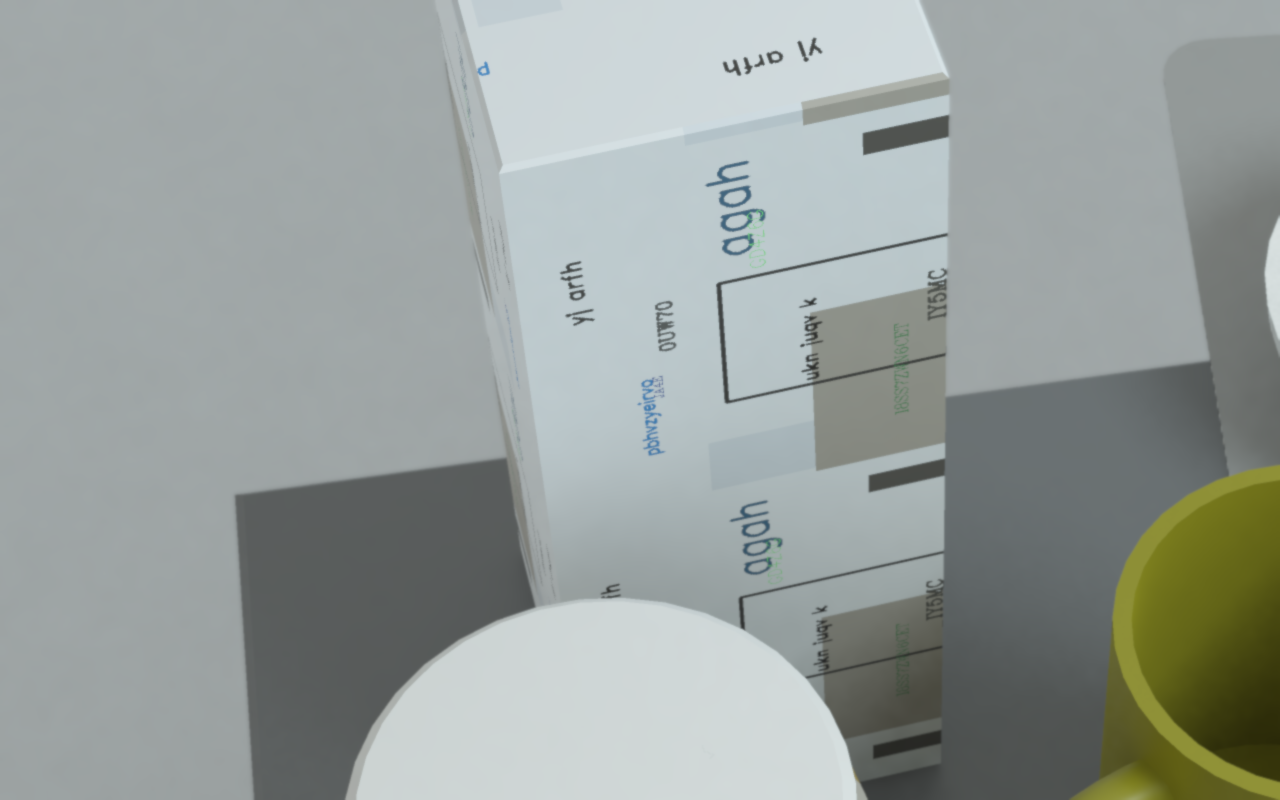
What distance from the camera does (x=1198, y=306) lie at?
6.192 ft

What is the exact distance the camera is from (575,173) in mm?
478

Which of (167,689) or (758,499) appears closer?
(758,499)

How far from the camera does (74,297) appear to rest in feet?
6.38

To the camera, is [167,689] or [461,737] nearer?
[461,737]

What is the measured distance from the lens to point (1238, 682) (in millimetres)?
602

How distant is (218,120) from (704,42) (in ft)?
5.12

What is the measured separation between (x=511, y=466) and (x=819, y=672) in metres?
0.07

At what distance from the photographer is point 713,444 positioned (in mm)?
534

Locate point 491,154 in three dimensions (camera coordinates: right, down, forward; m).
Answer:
(-0.021, -0.035, 0.482)

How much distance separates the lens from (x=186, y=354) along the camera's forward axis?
191.2 centimetres

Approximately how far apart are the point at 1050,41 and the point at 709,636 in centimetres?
153.8

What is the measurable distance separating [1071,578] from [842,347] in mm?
143

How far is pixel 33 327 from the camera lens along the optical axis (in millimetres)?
1932

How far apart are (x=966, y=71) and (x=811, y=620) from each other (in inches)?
57.35

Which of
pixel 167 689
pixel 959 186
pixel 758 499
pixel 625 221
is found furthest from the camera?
pixel 959 186

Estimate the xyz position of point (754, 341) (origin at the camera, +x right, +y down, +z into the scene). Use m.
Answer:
(0.017, -0.009, 0.517)

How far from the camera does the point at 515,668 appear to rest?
518mm

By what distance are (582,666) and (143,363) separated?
142.1 cm

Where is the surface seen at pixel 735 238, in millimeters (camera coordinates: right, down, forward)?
(14, -24, 497)

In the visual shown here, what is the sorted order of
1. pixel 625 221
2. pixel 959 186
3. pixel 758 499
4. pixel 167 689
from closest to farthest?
pixel 625 221, pixel 758 499, pixel 167 689, pixel 959 186

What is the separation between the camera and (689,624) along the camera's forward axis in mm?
521

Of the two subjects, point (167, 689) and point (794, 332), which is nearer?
point (794, 332)
